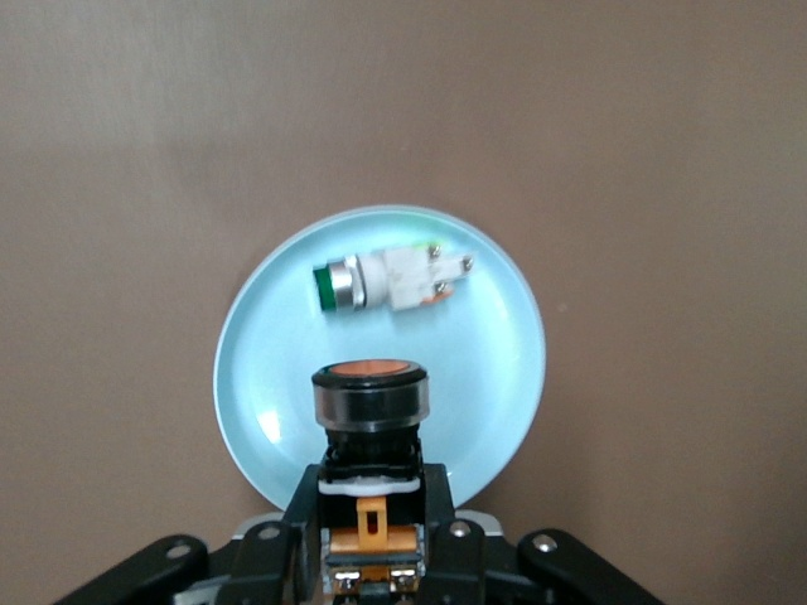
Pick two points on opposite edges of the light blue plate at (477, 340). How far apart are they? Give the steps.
Actual size ≈ 18.3 cm
Edges: (216, 359), (544, 352)
Size in pixels = sqrt((544 - 216)^2 + (359 - 352)^2) = 328 px
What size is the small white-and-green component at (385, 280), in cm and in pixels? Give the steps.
Actual size ≈ 7.9 cm
Edges: (317, 291), (472, 266)
Size in pixels = sqrt((472 - 317)^2 + (291 - 266)^2) = 157 px
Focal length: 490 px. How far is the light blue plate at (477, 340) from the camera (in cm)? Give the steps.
Distance from the camera = focal length * actual size / size in pixels = 490 * 18.3 / 328 = 27.3 cm
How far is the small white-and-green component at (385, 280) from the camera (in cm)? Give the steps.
Distance from the camera = focal length * actual size / size in pixels = 490 * 7.9 / 157 = 24.7 cm
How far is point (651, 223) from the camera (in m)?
0.315
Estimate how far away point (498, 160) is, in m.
0.281
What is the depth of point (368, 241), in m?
0.257
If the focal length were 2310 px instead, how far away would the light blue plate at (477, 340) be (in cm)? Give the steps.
Distance from the camera = focal length * actual size / size in pixels = 2310 * 18.3 / 328 = 128.9 cm
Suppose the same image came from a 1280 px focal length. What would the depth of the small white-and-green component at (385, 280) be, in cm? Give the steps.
Distance from the camera = focal length * actual size / size in pixels = 1280 * 7.9 / 157 = 64.4 cm
